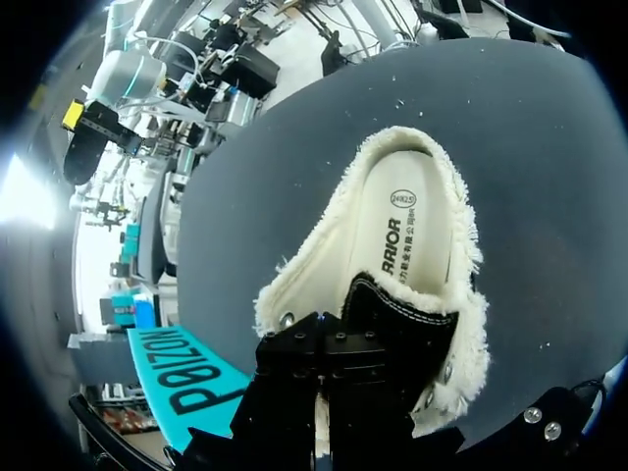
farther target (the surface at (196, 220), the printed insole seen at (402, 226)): The surface at (196, 220)
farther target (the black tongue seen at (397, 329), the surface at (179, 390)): The surface at (179, 390)
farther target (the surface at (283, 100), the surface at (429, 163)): The surface at (283, 100)
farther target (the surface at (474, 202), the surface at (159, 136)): The surface at (159, 136)
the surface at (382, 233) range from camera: 4.9 inches
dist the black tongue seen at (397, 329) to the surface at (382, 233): 2.3 inches
